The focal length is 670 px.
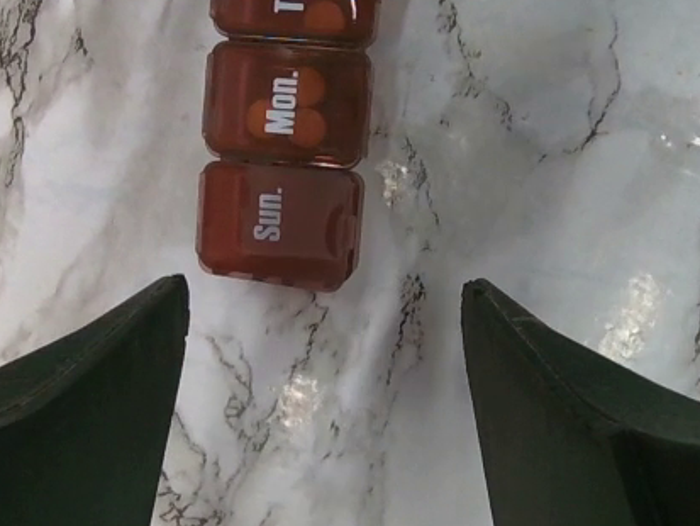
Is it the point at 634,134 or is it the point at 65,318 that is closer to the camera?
the point at 634,134

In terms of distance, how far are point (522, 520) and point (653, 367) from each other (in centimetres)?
8.5

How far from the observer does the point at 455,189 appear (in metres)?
0.173

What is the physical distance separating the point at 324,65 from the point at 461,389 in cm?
9.2

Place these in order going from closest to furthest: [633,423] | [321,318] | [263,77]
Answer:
1. [633,423]
2. [263,77]
3. [321,318]

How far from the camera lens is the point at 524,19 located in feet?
0.537

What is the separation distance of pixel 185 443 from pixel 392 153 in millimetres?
103

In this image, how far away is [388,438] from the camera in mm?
186

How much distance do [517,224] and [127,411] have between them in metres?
0.106

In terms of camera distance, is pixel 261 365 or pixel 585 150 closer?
pixel 585 150

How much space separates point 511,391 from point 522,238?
0.071 metres

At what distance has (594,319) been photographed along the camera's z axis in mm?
171

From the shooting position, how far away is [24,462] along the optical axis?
0.256 feet

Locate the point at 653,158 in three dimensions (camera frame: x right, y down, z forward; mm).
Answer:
(76, -26, 163)

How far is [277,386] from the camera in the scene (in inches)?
7.48

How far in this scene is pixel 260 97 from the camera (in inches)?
6.12

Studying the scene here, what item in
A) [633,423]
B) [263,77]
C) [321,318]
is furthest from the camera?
[321,318]

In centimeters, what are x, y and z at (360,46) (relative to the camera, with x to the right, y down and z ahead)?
(0.2, -5.1, 15.3)

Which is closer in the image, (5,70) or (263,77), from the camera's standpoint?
(263,77)

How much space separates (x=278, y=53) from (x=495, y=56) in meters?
0.056

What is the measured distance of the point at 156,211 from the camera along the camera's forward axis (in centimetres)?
18.9

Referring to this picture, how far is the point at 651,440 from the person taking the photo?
63 millimetres

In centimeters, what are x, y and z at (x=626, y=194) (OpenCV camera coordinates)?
(6.9, -1.7, 16.5)
